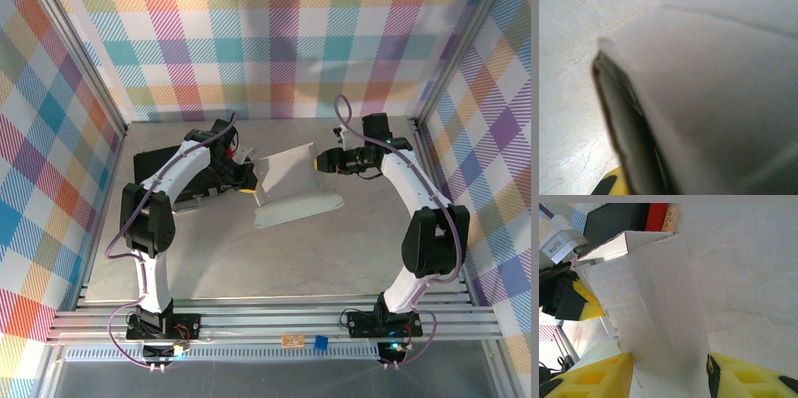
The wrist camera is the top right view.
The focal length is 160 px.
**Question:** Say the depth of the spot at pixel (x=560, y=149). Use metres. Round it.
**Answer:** That's 0.18 metres.

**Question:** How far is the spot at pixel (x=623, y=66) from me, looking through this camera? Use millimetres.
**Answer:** I'd estimate 186 millimetres.

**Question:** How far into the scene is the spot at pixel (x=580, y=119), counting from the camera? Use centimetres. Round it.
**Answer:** Roughly 18 centimetres from the viewpoint.

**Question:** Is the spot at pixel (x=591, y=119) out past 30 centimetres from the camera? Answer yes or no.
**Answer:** no

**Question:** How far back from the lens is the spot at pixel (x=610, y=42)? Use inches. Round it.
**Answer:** 7 inches or so.

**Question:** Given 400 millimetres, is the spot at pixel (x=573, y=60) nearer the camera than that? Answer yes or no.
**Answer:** yes

